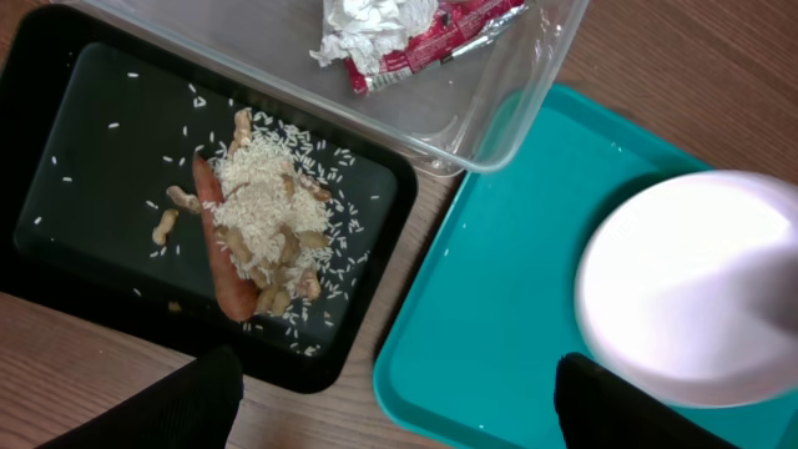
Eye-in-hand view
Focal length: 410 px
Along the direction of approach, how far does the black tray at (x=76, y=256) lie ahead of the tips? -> approx. 7.4 inches
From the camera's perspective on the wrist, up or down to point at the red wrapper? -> up
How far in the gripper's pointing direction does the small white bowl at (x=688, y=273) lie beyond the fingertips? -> approx. 8.8 inches
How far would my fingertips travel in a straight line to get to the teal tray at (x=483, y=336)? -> approx. 10.5 inches
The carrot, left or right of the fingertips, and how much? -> left by 4.6 inches
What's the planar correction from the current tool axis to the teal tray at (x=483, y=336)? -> right by 2.8 inches and down by 6.4 inches
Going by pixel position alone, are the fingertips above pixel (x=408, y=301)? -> no
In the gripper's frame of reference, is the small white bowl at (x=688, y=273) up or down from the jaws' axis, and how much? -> down by 4.6 inches
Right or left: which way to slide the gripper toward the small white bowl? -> right
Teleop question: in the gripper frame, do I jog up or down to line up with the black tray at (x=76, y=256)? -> down
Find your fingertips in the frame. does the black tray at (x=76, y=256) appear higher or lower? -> higher
